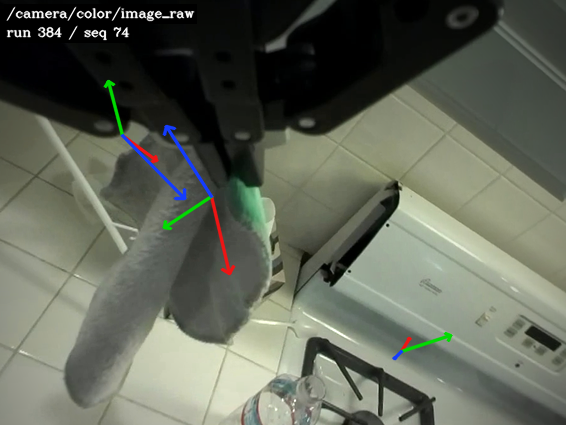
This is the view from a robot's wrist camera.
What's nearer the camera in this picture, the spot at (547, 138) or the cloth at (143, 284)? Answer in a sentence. Looking at the spot at (547, 138) and the cloth at (143, 284), what sits nearer the lens is the cloth at (143, 284).
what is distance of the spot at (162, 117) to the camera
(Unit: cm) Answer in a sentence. The range from the camera to the spot at (162, 117) is 12 centimeters.
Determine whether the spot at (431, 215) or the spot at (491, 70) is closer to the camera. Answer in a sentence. Of the spot at (431, 215) and the spot at (491, 70), the shallower in depth is the spot at (491, 70).
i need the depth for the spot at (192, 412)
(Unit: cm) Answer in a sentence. The spot at (192, 412) sits 58 centimeters from the camera.
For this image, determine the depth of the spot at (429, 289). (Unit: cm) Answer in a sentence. As far as I can tell, the spot at (429, 289) is 69 centimeters from the camera.
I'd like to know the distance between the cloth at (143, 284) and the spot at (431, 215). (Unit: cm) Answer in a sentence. The Euclidean distance from the cloth at (143, 284) to the spot at (431, 215) measures 56 centimeters.
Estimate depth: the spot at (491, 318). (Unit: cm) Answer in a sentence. From the viewpoint of this photo, the spot at (491, 318) is 71 centimeters away.
